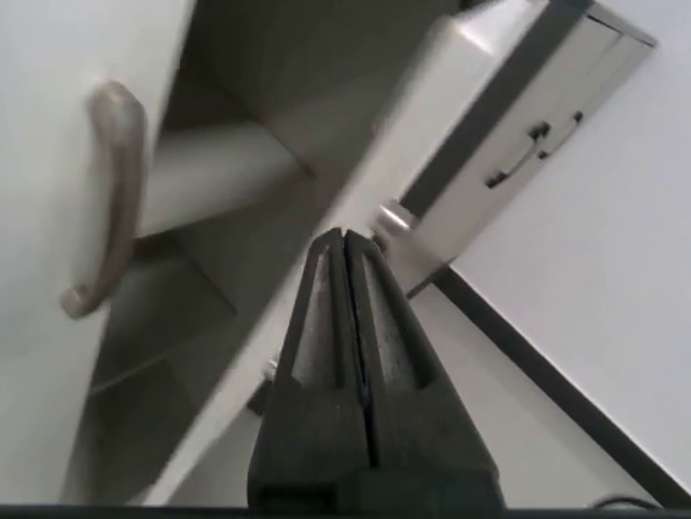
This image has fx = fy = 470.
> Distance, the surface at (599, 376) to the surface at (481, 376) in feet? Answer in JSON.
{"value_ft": 1.0}
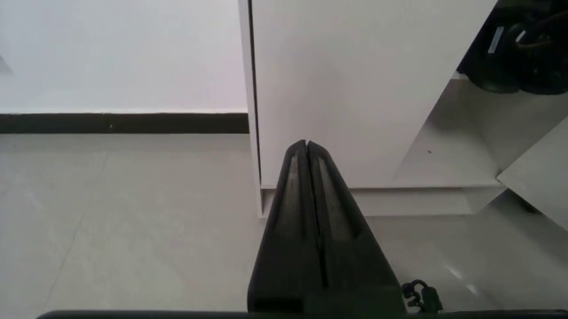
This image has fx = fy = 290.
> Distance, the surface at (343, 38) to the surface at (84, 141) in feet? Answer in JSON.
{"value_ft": 2.6}
